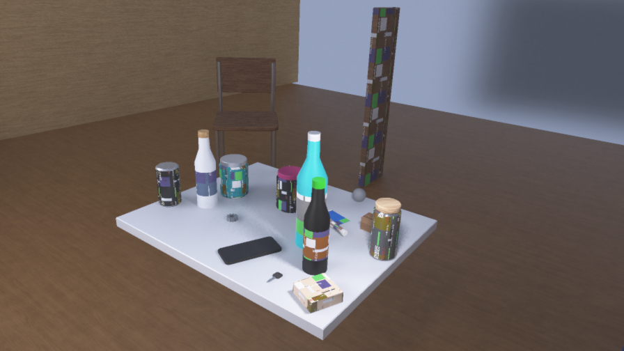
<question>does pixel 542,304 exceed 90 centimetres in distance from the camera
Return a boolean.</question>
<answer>true</answer>
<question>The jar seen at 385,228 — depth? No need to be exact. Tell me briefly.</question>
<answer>The depth is 107 centimetres.</answer>
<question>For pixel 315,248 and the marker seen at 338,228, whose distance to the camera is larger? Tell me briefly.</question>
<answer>I'd go with the marker seen at 338,228.</answer>
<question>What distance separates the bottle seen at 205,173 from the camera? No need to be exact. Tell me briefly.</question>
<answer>Maybe 129 centimetres.</answer>
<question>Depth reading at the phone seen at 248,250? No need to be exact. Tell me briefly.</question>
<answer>About 112 centimetres from the camera.</answer>
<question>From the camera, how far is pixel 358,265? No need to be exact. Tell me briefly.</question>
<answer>Depth: 109 centimetres.</answer>
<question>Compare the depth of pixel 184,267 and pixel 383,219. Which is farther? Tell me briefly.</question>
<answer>Pixel 184,267 is further away.</answer>
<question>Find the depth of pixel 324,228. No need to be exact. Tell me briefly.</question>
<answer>Somewhere near 100 centimetres.</answer>
